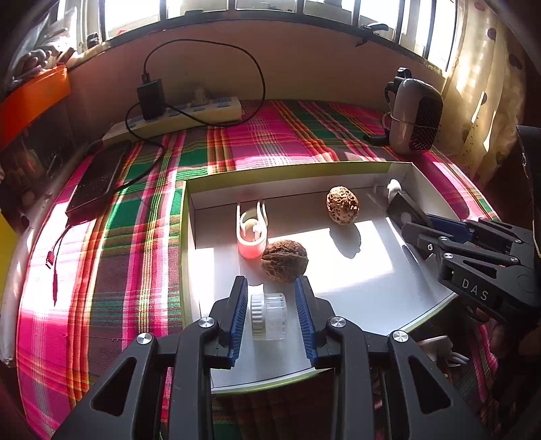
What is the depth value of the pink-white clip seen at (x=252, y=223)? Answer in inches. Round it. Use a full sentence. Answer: The camera sees the pink-white clip seen at (x=252, y=223) at a depth of 6 inches.
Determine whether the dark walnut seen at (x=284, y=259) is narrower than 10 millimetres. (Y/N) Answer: N
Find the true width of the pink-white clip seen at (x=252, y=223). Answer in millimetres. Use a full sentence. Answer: To grasp the pink-white clip seen at (x=252, y=223), the gripper must open about 21 millimetres.
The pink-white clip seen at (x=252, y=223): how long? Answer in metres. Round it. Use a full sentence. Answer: The longest visible dimension of the pink-white clip seen at (x=252, y=223) is 0.04 metres.
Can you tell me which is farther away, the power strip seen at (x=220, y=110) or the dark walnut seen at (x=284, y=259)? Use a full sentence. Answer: Between the power strip seen at (x=220, y=110) and the dark walnut seen at (x=284, y=259), the object deeper in the scene is the power strip.
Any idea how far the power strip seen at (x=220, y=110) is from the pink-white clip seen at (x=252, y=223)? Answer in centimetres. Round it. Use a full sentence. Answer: The power strip seen at (x=220, y=110) and the pink-white clip seen at (x=252, y=223) sit about 24 centimetres from each other.
